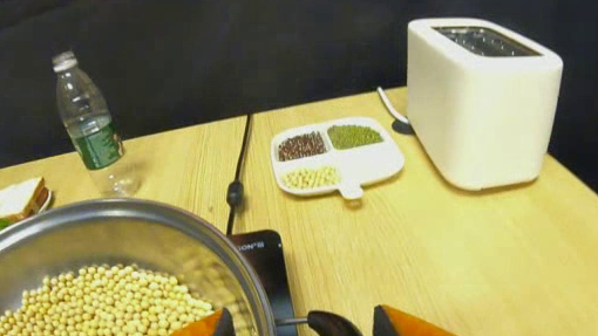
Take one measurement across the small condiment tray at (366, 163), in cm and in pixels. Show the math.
Real size ≈ 15.1 cm
Opposite edges: (274, 173), (397, 148)
Size in the image = √((397 - 274)² + (173 - 148)²) = 126 px
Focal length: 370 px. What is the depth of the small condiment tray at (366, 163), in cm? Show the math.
Distance = focal length × real size / size in the image = 370 × 15.1 / 126 = 44.3 cm
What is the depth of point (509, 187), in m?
0.36
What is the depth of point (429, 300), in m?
0.26
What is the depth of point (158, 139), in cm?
61.9
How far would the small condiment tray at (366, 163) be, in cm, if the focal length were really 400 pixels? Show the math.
Distance = focal length × real size / size in the image = 400 × 15.1 / 126 = 47.9 cm
